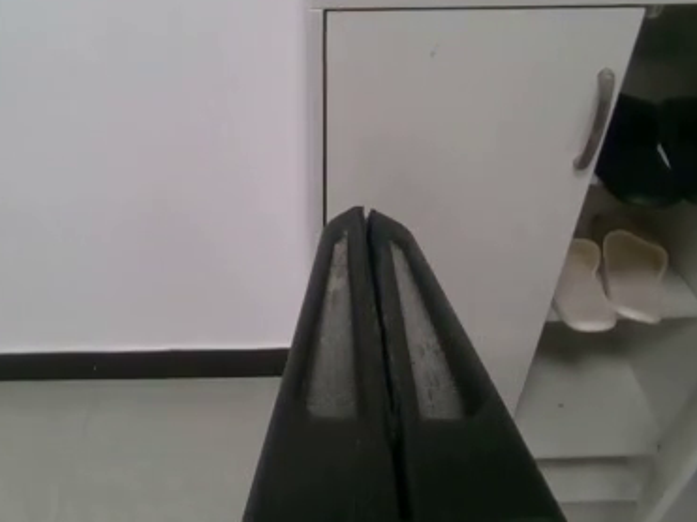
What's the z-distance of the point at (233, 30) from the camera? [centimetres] 70.9 centimetres
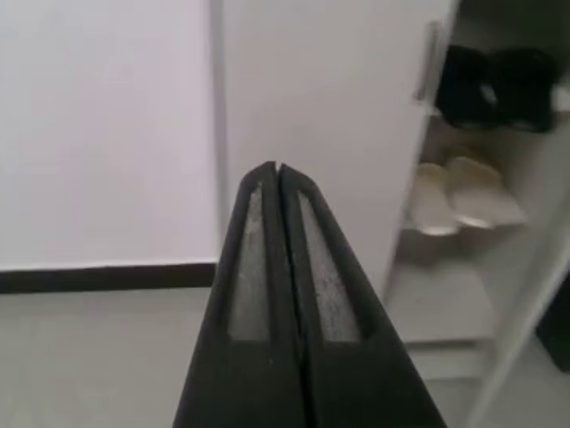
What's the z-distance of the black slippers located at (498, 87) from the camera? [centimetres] 73.4 centimetres
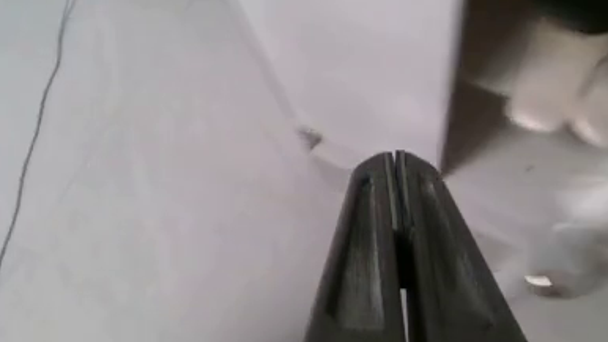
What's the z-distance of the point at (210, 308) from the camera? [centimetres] 100.3 centimetres
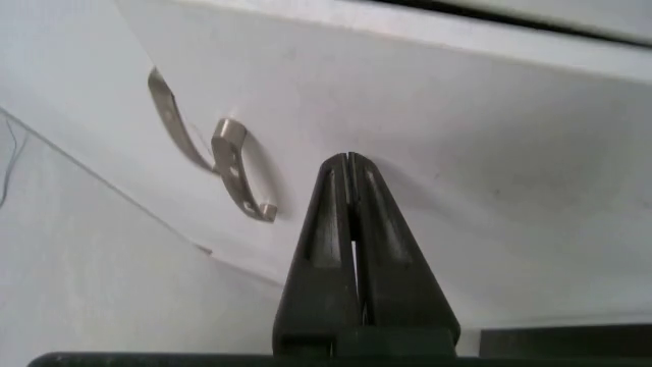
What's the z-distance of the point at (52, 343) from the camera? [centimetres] 79.4 centimetres
